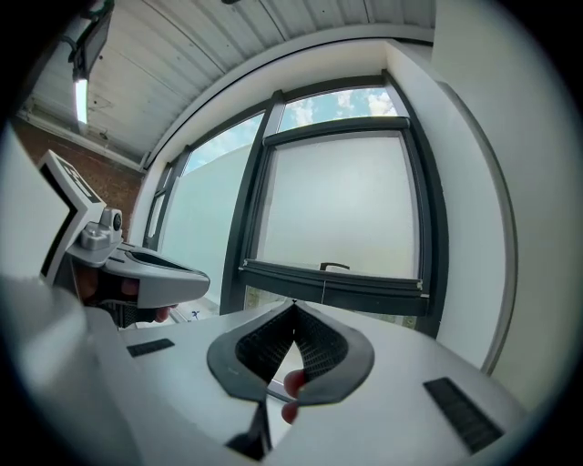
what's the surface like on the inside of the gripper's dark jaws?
it's black and textured with a fine ridged pattern.
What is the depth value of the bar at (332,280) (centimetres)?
50.8 centimeters
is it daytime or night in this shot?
daytime, with daylight coming in
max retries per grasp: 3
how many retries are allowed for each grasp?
3 retries
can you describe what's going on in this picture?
it's a fisheye view from a white gripper with dark jaws, looking up at a big dark-framed window with pale panels and some blue sky above. another white gripper-like device is held by a hand on the left. there's a white ribbed ceiling and a bit of brick wall in the background.
